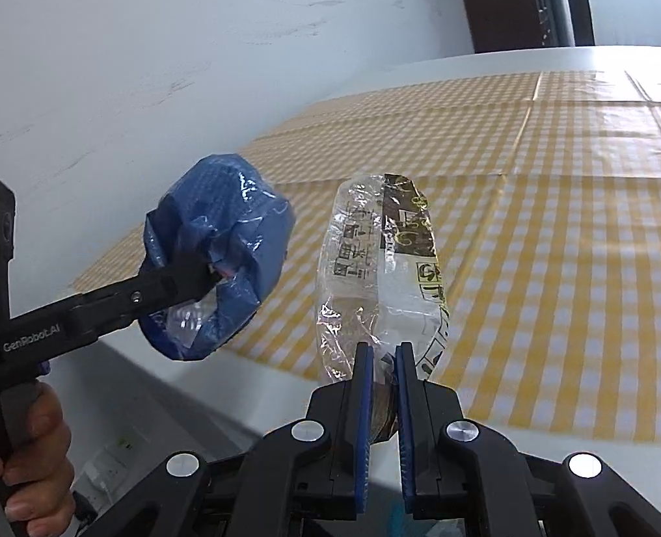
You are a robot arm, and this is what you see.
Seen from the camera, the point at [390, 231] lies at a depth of 15.3cm.
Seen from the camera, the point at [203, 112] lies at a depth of 79.9cm.
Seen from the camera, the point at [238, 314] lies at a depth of 18.3cm.
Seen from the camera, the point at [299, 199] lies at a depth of 49.7cm.
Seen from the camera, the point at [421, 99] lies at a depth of 74.1cm.
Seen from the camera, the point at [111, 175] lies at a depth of 65.8cm.
